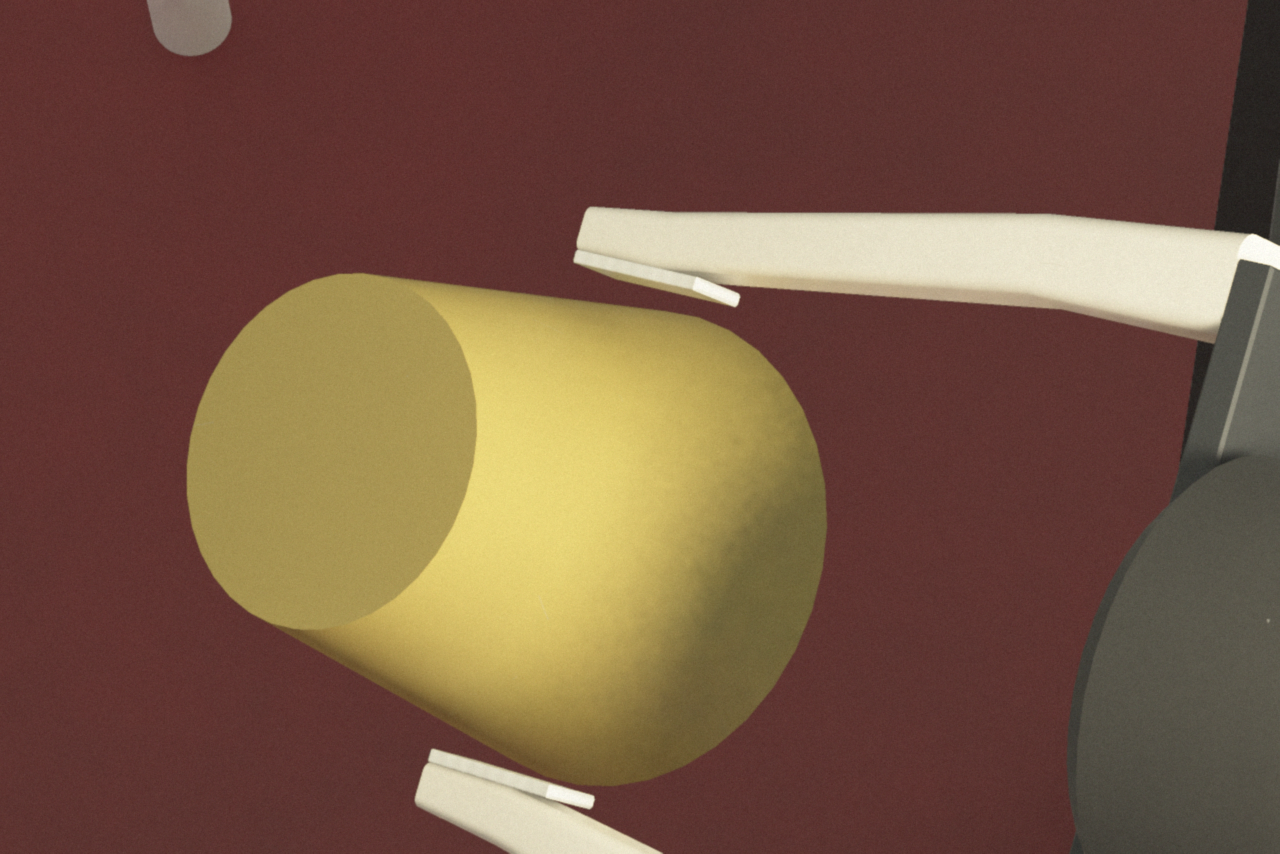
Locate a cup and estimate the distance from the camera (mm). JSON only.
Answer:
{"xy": [517, 512], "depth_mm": 815}

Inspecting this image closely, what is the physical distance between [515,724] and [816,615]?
3.379 feet

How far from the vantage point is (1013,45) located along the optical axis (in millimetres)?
1964

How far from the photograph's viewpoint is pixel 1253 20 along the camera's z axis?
1365 mm

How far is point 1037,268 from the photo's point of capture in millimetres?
797

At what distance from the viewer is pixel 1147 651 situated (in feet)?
2.44

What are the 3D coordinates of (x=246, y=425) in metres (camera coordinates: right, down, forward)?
(-0.059, 0.000, 0.833)

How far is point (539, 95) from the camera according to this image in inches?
77.23

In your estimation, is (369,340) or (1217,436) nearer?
(1217,436)

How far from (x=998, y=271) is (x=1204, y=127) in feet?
3.81

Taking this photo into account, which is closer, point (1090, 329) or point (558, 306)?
point (558, 306)

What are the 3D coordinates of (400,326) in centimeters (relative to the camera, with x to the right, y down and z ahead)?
(-3.5, -1.5, 82.0)

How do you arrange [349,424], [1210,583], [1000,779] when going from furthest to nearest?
[1000,779] → [349,424] → [1210,583]

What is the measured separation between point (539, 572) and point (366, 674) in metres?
0.04

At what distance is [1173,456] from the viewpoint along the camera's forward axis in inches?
74.74

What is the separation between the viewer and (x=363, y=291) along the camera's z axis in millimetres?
825

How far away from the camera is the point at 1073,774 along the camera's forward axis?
0.75 meters

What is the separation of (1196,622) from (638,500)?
0.392 feet
